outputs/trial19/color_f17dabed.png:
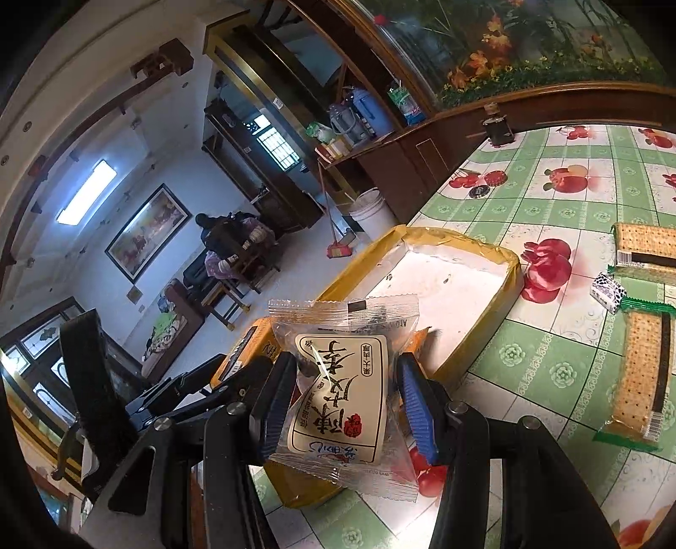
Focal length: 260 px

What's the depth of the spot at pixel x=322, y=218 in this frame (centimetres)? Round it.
370
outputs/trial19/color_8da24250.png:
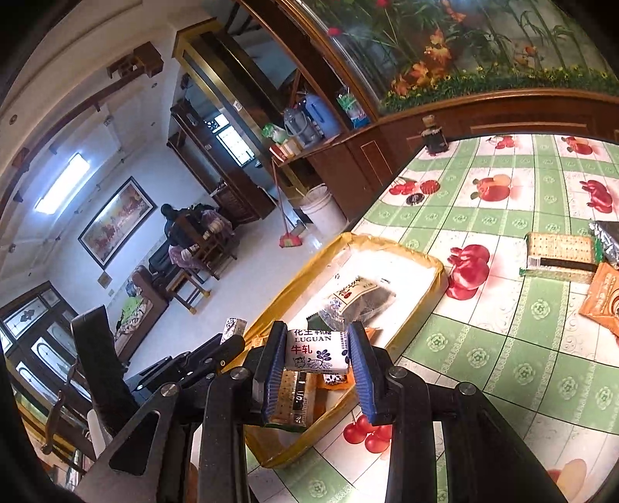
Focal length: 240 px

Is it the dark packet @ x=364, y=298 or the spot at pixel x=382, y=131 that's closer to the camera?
dark packet @ x=364, y=298
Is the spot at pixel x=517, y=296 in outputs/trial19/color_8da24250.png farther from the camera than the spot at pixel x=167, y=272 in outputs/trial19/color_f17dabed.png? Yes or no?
No
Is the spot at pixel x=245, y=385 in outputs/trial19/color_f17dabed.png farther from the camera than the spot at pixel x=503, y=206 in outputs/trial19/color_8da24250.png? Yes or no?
No
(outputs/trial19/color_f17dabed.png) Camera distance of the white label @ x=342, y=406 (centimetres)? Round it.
10
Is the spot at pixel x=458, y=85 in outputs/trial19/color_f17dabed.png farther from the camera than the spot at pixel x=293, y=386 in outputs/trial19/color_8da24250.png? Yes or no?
Yes
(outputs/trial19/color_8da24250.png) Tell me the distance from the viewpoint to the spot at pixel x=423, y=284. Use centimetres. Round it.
27
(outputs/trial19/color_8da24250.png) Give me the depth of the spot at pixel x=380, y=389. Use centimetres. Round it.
7
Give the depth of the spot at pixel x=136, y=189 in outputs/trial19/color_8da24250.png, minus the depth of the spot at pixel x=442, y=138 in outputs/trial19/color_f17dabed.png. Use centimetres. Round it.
256
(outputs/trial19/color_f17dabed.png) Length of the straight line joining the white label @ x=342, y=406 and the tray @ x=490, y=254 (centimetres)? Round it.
20
